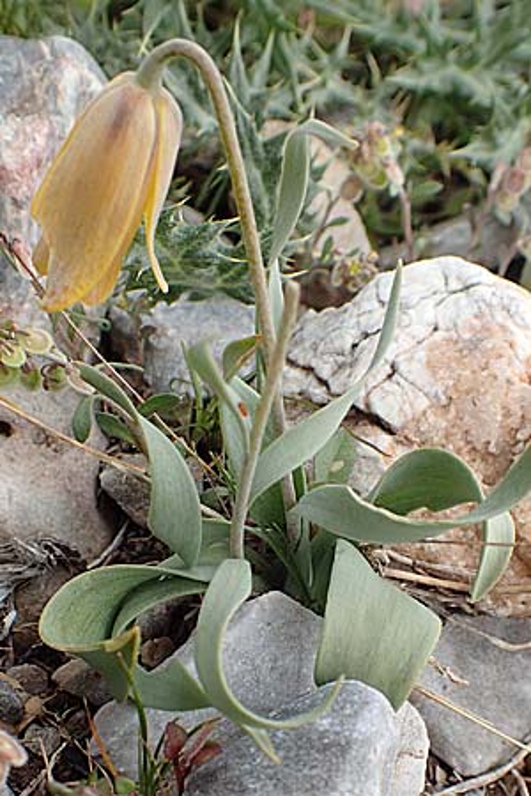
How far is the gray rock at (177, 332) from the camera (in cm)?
34.3
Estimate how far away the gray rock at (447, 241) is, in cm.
41.1
